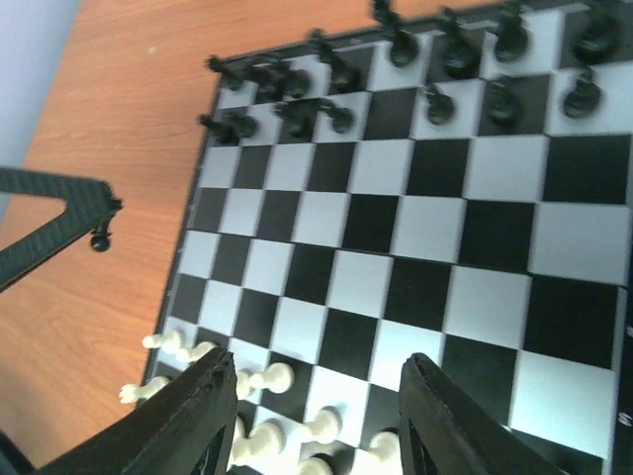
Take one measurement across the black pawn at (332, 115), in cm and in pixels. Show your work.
True size ≈ 2.2 cm
Opposite edges: (319, 109), (352, 125)
Apparent size = √((352 - 319)² + (125 - 109)²) = 37 px
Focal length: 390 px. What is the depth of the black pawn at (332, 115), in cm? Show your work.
Depth = focal length · true size / apparent size = 390 · 2.2 / 37 = 23.2 cm
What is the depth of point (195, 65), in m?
0.356
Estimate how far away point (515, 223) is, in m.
0.173
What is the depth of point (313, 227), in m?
0.228
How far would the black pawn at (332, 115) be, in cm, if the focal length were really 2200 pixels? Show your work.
Depth = focal length · true size / apparent size = 2200 · 2.2 / 37 = 130.8 cm
